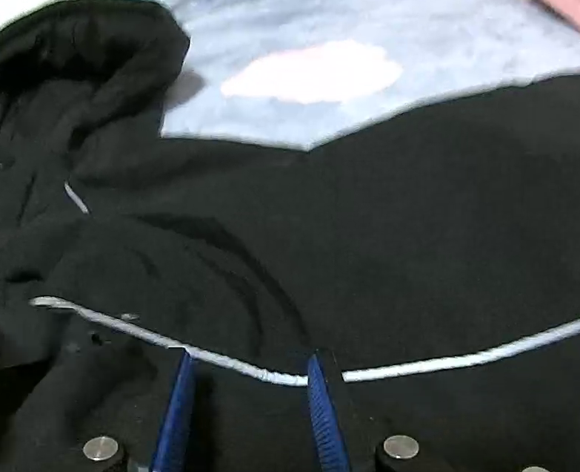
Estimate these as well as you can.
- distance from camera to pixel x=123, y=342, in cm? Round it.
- 16 centimeters
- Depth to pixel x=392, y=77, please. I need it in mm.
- 366 millimeters
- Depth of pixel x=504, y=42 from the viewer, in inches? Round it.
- 16 inches
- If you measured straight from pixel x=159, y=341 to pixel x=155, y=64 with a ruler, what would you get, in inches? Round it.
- 11 inches
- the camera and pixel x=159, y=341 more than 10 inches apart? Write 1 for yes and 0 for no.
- 0
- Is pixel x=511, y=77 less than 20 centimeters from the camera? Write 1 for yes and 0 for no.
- 0
